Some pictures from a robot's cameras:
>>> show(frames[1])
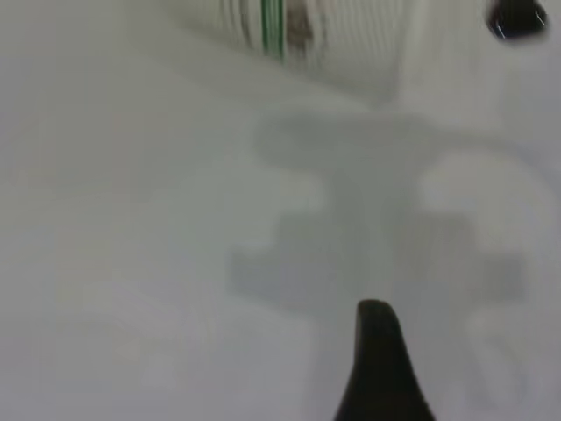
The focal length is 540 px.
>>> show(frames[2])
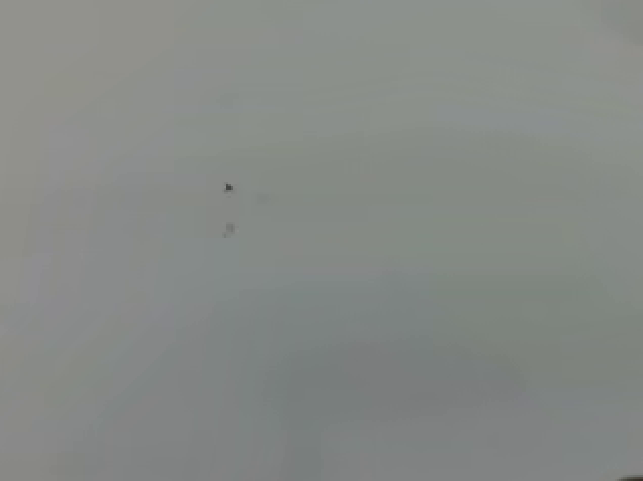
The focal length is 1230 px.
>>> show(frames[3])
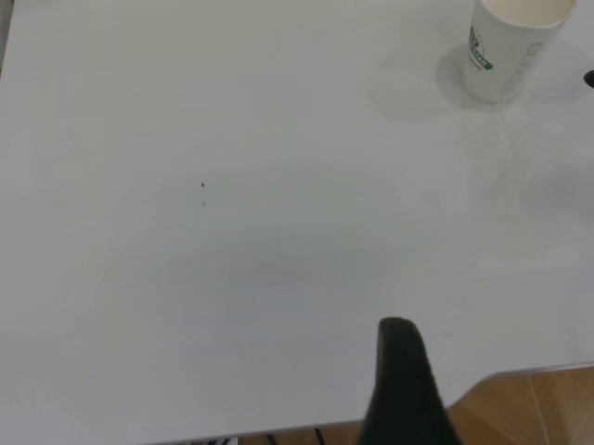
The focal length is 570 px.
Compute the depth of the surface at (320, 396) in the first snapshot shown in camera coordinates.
Maybe 12.8 in.
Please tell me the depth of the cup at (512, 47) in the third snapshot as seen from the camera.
Approximately 19.7 in.
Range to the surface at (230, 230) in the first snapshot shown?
It's 12.6 in away.
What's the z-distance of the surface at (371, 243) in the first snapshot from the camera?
Around 12.4 in.
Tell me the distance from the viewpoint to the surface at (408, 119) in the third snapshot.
About 23.2 in.
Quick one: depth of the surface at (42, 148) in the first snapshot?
Estimated at 12.8 in.
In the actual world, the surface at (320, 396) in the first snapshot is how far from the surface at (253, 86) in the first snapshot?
Looks like 7.4 in.
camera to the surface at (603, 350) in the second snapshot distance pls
Estimated at 20.2 in.
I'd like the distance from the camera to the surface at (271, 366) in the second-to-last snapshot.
Around 20.8 in.
